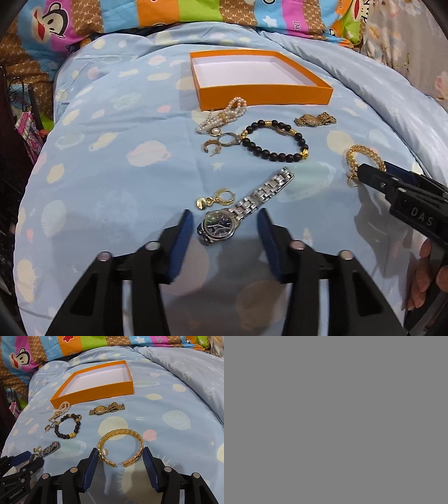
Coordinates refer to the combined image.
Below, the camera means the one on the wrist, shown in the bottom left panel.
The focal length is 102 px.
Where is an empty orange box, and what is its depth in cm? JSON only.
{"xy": [93, 393], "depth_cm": 20.5}
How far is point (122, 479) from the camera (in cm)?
10.7
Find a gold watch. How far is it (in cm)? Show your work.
Location: (106, 409)
Endpoints: (89, 412), (124, 404)
Size in pixels = √((124 - 89)² + (412 - 404)²) = 36 px
Physical size ≈ 6.9 cm
Distance from the camera = focal length · physical size / size in pixels = 102 · 6.9 / 36 = 19.6 cm
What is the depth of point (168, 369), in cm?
26.5
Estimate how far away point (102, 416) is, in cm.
17.9
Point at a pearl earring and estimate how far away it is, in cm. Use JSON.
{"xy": [105, 451], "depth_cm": 13.4}
